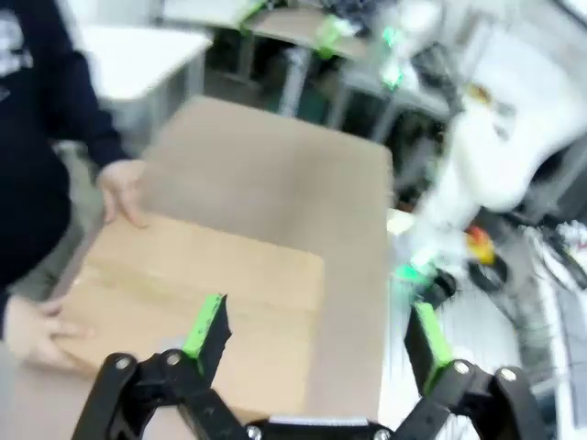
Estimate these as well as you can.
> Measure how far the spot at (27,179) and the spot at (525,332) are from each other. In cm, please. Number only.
119.2
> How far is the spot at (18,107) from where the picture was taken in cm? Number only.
36.1
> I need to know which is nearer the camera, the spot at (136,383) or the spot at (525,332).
spot at (136,383)
